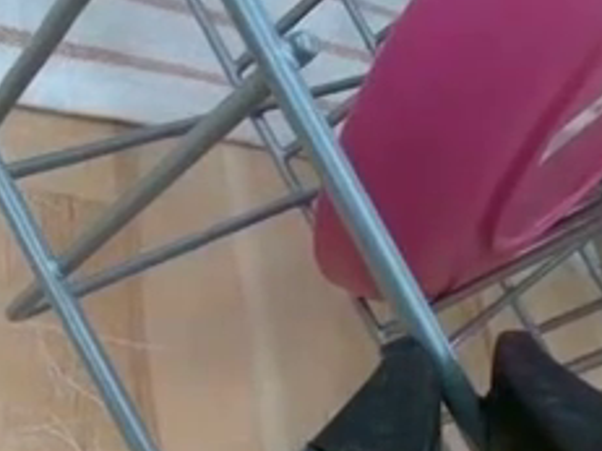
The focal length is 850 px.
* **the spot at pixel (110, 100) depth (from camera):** 0.293 m.
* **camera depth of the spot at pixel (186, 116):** 0.310 m.
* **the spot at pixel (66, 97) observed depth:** 0.283 m.
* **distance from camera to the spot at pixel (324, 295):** 0.318 m.
